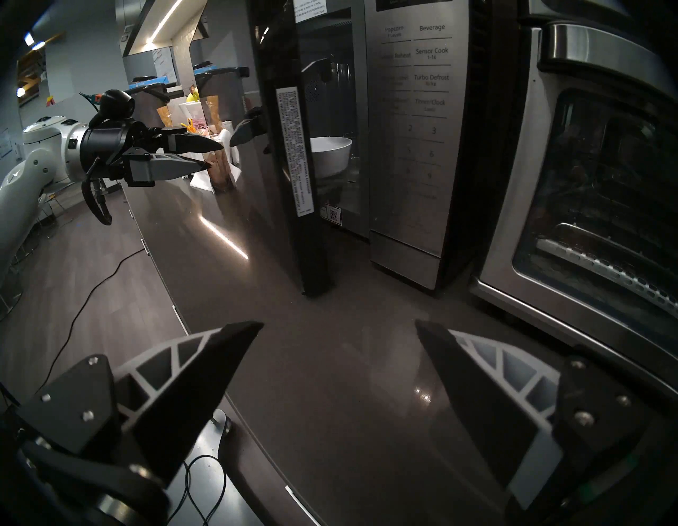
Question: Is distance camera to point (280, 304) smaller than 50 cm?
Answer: Yep.

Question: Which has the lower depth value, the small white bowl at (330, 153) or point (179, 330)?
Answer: The small white bowl at (330, 153), it seems.

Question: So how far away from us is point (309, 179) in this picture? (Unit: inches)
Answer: 8.3 in or so.

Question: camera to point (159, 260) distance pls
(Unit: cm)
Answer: It's 37.6 cm away.

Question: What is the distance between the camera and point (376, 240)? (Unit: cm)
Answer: Roughly 28.4 cm.

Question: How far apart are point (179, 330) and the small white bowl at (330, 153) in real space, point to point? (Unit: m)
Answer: 1.465 m or so.

